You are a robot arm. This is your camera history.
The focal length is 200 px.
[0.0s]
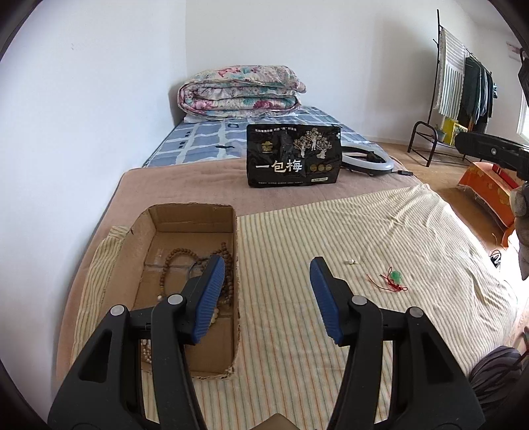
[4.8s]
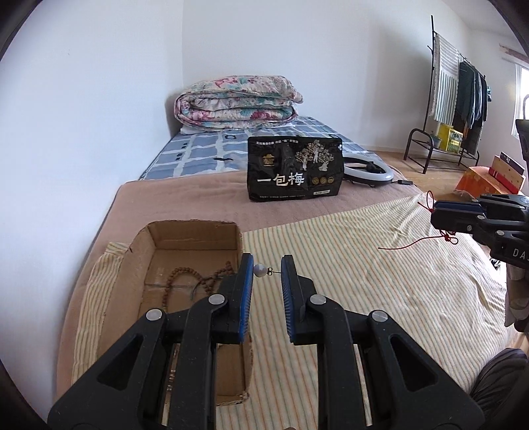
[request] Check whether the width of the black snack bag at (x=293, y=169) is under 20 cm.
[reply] Yep
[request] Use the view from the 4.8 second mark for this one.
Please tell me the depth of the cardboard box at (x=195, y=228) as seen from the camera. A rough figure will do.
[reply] Roughly 32 cm
